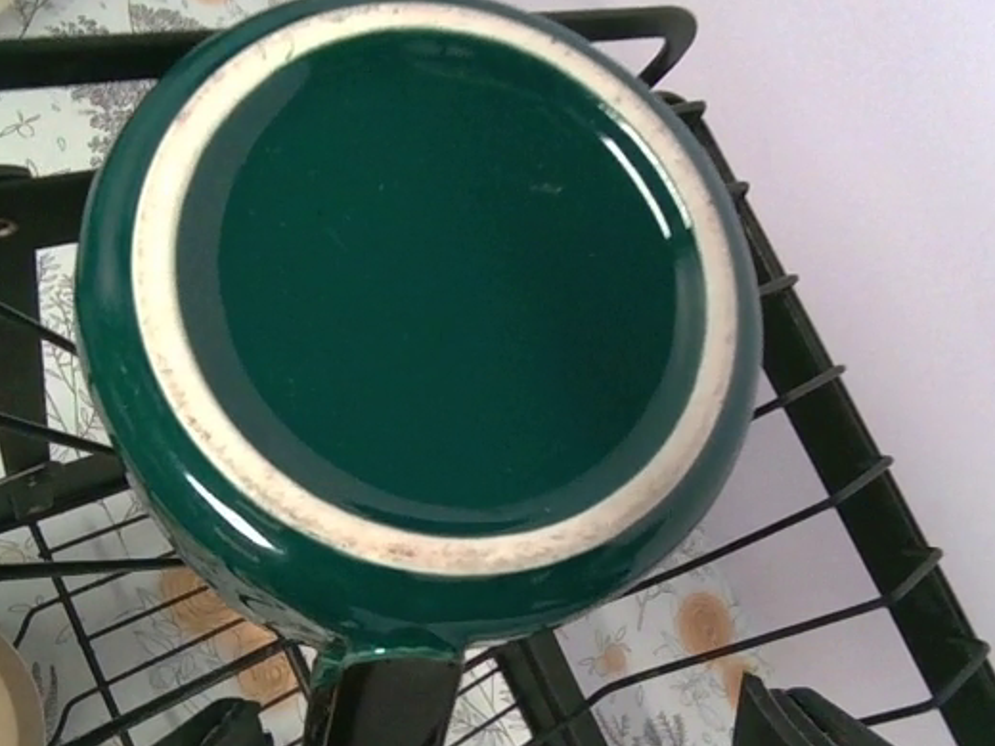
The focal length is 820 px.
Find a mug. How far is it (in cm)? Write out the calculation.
Location: (420, 324)
Endpoints: (159, 519), (750, 271)
Span in pixels = √((750 - 159)² + (519 - 271)²) = 641 px
Actual span ≈ 7.4 cm
Distance = focal length · actual span / span in pixels = 820 · 7.4 / 641 = 9.5 cm
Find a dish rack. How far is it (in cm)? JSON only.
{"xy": [2, 211], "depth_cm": 11.6}
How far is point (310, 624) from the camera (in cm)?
8.7
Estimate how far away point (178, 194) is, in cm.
8.4
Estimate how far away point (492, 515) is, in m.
0.087
